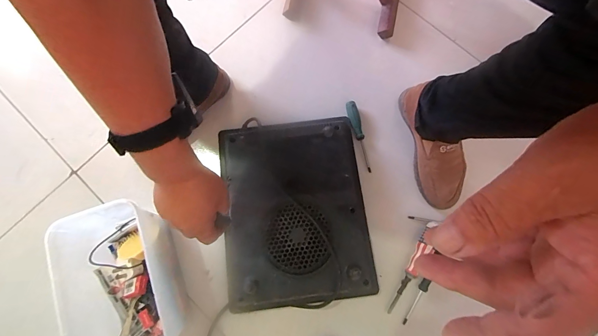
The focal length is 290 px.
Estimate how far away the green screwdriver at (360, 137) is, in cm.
61.4
